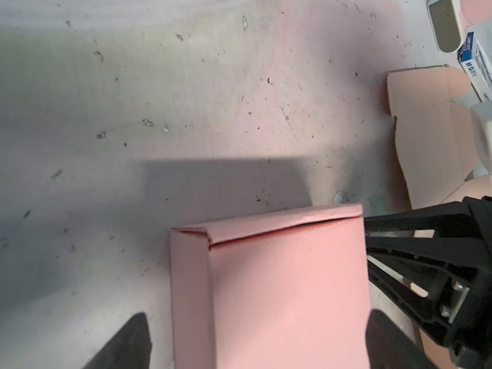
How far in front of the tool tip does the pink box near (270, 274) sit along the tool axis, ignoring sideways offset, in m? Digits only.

0.028

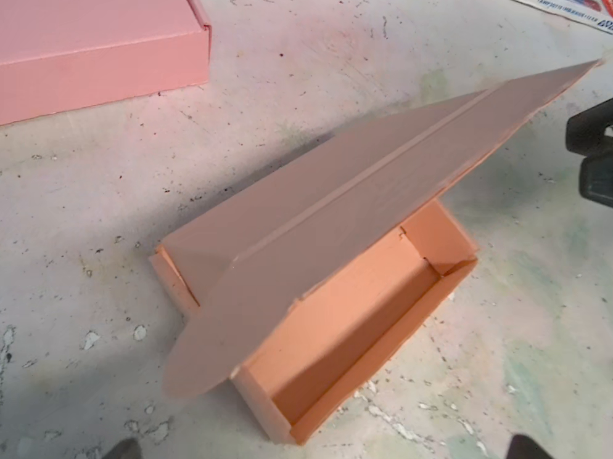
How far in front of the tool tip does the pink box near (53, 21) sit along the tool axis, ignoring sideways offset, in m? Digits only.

0.207

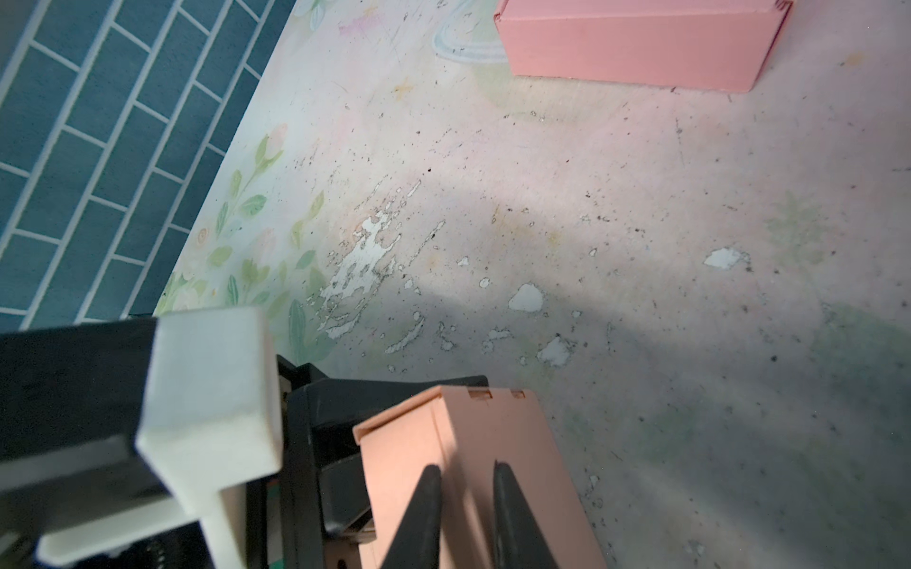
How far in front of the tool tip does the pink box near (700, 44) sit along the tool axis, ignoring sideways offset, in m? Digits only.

0.137

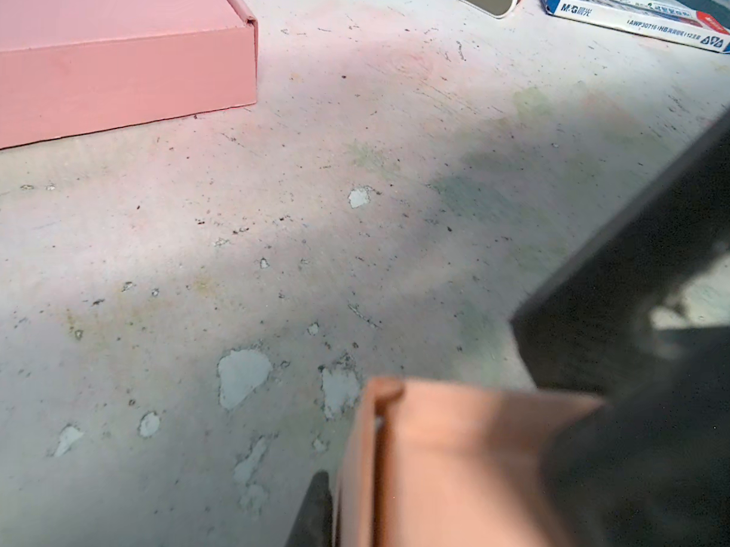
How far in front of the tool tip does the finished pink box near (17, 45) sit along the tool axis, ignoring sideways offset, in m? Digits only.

0.126

